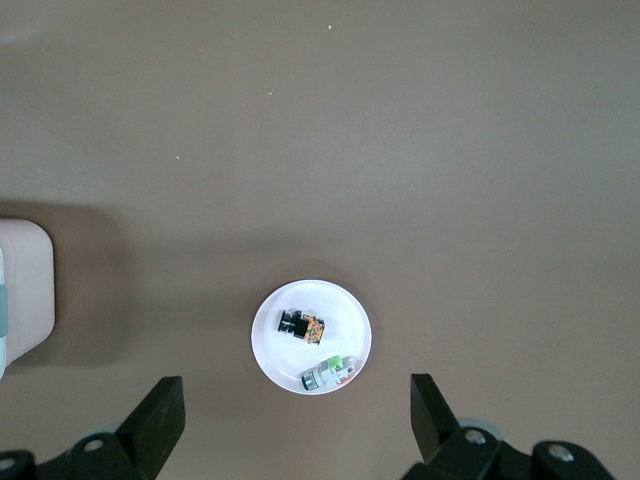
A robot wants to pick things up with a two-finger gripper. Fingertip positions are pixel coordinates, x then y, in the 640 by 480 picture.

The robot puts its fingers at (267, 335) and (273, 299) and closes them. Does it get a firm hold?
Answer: No

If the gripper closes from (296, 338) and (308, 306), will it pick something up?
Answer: Yes

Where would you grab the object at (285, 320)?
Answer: [[275, 320], [327, 331]]

